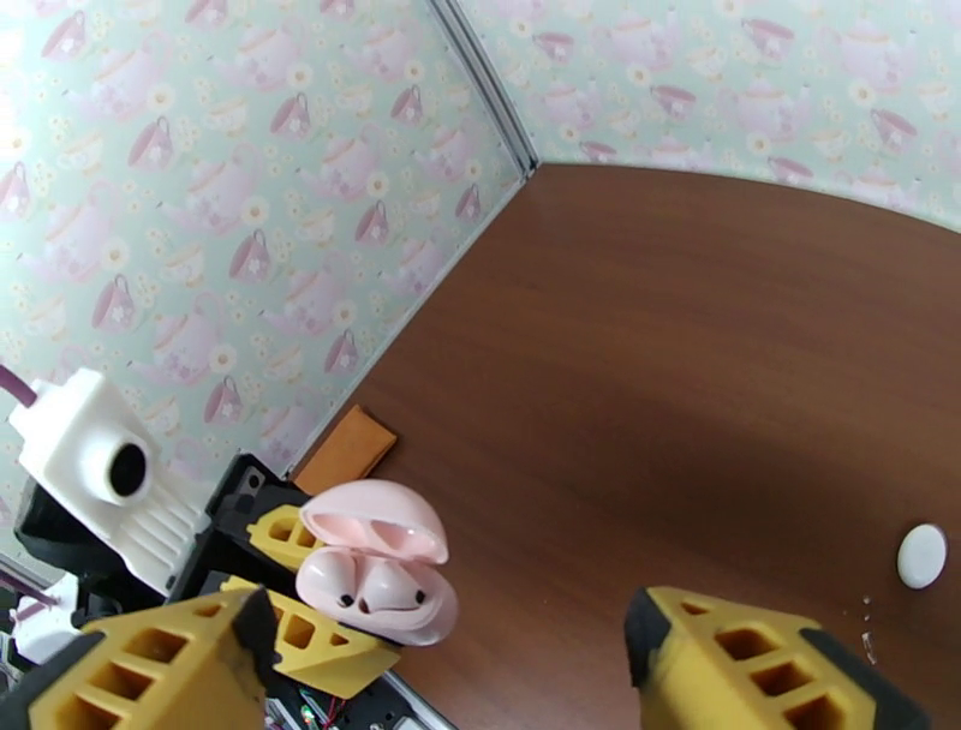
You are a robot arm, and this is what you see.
**Question:** Straight-line check: does the pink lid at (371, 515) lie more than 100mm from the fingertips? Yes or no?
**Answer:** No

**Question:** In the photo, does the pale earbud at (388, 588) need to be moved right or left to come in line with the stationary gripper?
**Answer:** Right

